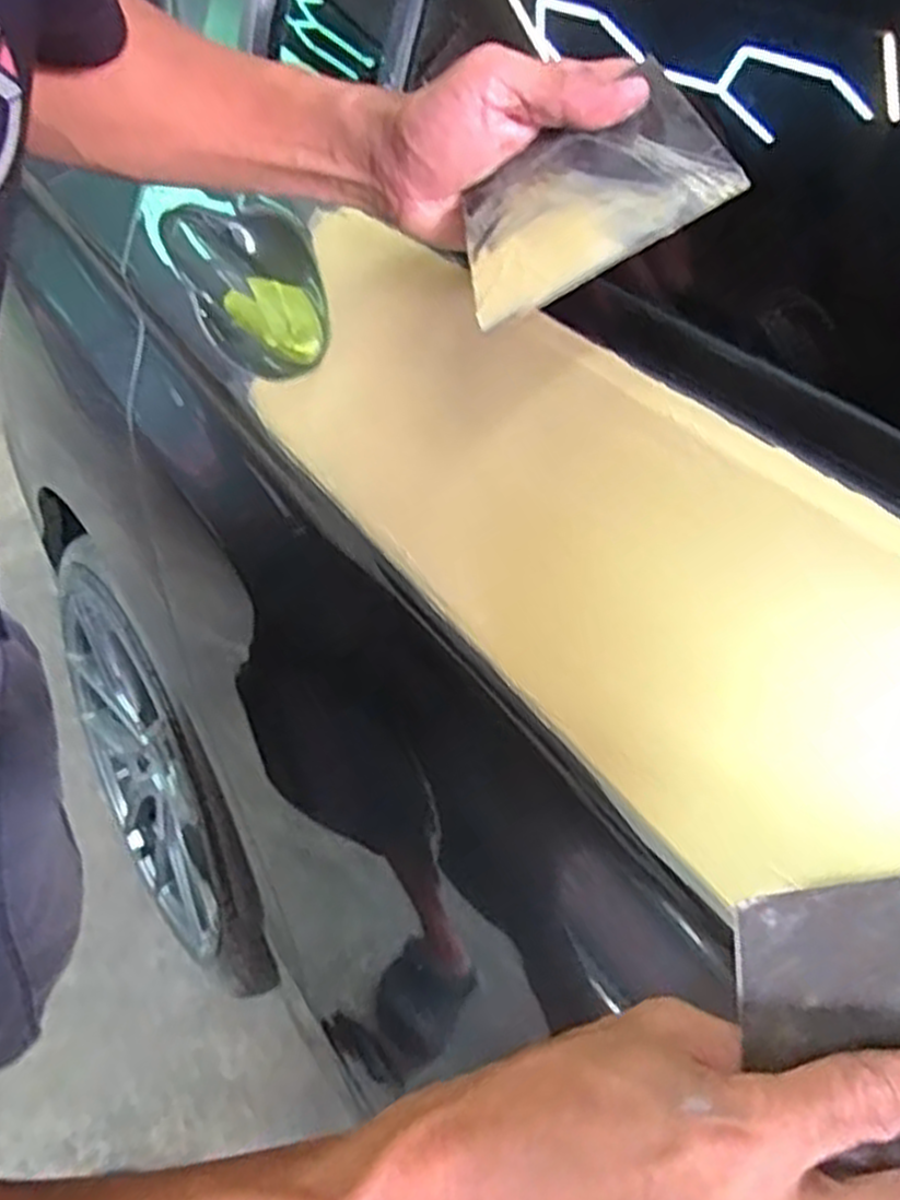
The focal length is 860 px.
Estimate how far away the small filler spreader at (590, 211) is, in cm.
37.4
